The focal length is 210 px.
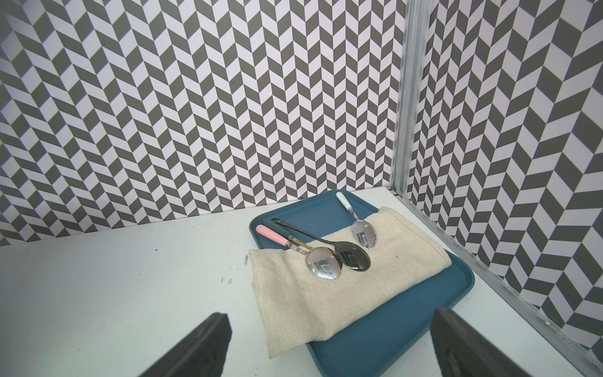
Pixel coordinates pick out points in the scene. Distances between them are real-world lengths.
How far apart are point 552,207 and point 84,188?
0.77 metres

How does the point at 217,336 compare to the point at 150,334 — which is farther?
the point at 150,334

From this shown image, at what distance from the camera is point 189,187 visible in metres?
0.47

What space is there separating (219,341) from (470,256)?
1.385 feet

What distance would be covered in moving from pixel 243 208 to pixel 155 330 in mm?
264

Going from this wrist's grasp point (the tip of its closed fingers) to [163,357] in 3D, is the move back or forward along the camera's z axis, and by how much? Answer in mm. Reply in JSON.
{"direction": "back", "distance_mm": 31}

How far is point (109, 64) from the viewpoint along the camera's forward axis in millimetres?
351

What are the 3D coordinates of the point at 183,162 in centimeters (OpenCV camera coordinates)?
(-27.4, -6.4, 44.1)

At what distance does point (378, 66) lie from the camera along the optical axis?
42.5cm

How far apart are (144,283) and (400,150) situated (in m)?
0.53

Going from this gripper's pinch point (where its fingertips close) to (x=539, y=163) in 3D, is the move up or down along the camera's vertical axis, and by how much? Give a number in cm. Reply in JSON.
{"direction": "up", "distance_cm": 8.8}

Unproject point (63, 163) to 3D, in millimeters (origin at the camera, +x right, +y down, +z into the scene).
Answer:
(-471, -57, 396)

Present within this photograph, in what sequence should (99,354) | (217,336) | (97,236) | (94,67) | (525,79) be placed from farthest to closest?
(97,236) → (94,67) → (525,79) → (99,354) → (217,336)

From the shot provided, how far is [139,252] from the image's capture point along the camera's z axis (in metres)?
0.37

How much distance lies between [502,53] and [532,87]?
61 mm

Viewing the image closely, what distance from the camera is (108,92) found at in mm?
366

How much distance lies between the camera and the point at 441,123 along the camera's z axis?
1.274 ft

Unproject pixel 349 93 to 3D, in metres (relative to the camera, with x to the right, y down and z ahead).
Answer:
(0.074, -0.198, 0.436)

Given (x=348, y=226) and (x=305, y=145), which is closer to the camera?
(x=348, y=226)

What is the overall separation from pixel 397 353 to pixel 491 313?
0.15 metres

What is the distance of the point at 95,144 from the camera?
39.5 cm

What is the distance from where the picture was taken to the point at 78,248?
38.6 centimetres

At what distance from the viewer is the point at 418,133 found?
44.5 centimetres

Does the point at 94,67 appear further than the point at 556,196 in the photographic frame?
Yes

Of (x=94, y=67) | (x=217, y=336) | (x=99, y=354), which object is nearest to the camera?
(x=217, y=336)

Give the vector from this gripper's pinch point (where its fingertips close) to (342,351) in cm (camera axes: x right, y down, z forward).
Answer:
(2.4, 9.7, 12.1)

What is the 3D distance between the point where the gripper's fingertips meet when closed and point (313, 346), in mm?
157
